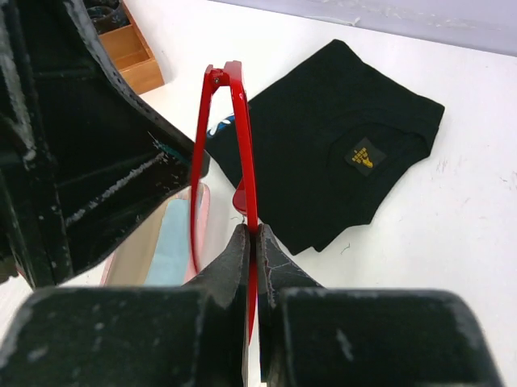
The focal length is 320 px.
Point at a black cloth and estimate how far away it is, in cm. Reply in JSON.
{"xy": [338, 131], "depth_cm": 41.1}
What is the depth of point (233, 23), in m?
0.54
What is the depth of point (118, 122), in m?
0.10
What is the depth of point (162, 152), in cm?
12.2
